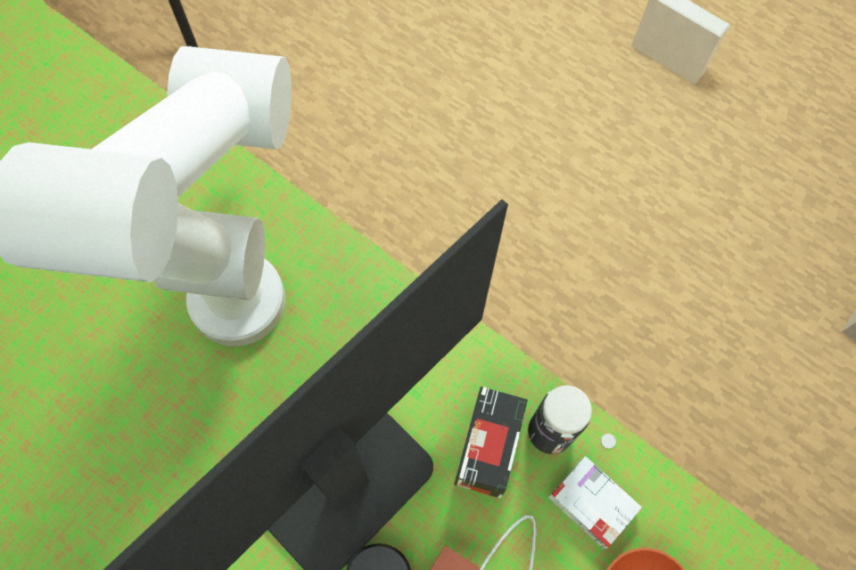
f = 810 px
The distance from the camera to the box at pixel column 595, row 502 comes out to 42.0 inches.
Measured point to point, the monitor at pixel column 322, row 442 and the jar at pixel column 559, row 419 are 12.1 inches apart.
The range from the camera to the monitor at pixel column 322, row 442 is 33.3 inches.
The distance from the camera to the jar at pixel column 559, row 419 is 39.0 inches.
As for pixel column 271, row 294 and pixel column 559, row 389, the farther away is pixel column 271, row 294.
From the viewpoint of this photo, pixel column 269, row 323 is 45.3 inches away.
The vector from pixel column 190, row 408 to the box at pixel column 595, row 502 has a length of 22.3 inches.
Measured in 3D, the distance from pixel column 646, row 17 to pixel column 269, row 323 is 58.1 inches.
